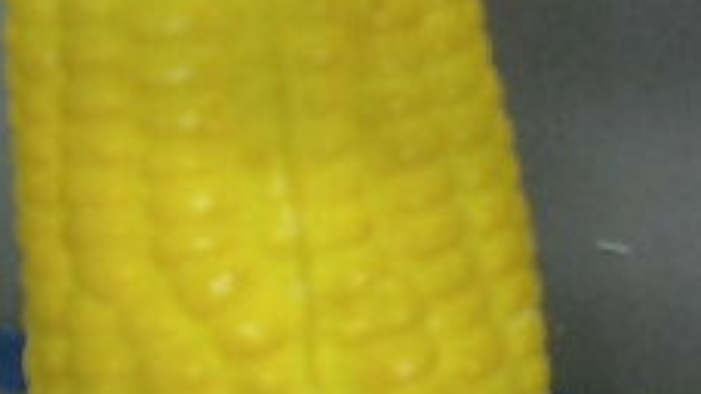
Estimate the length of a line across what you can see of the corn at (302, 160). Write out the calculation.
Physical size ≈ 4.4 cm
Edges: (15, 180), (512, 146)
Apparent size = √((512 − 15)² + (180 − 146)²) = 498 px
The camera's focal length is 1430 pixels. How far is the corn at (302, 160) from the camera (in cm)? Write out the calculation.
Depth = focal length × physical size / apparent size = 1430 × 4.4 / 498 = 12.6 cm
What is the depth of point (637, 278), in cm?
17.2
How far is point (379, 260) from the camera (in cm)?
11.9
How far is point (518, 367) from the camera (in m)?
0.125
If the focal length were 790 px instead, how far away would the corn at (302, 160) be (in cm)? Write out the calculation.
Depth = focal length × physical size / apparent size = 790 × 4.4 / 498 = 7.0 cm
